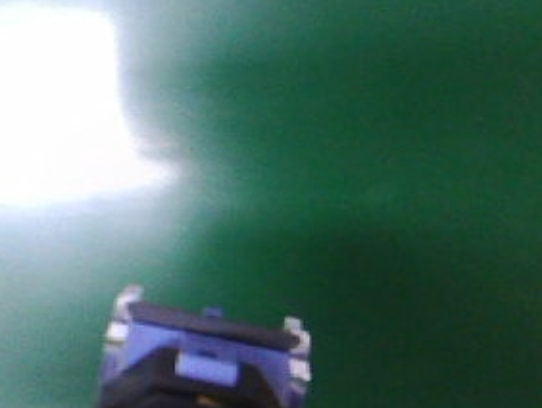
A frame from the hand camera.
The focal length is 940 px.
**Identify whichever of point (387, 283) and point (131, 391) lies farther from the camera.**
Probably point (387, 283).

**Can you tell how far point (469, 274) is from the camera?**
Maybe 24.0cm.

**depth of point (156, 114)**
About 23.1cm from the camera.

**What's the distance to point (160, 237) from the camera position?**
Around 23.4cm.

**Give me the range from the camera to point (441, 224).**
It's 23.9cm away.

